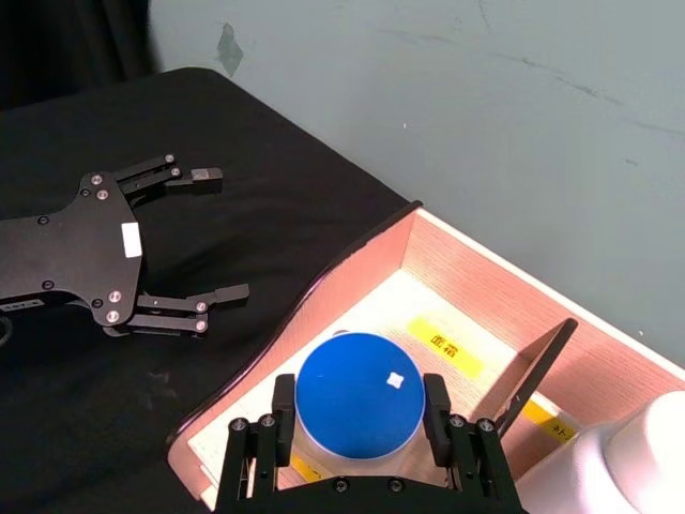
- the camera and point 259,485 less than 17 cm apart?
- Yes
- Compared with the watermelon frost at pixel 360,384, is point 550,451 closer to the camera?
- No
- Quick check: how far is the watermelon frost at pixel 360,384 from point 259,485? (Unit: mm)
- 54 mm
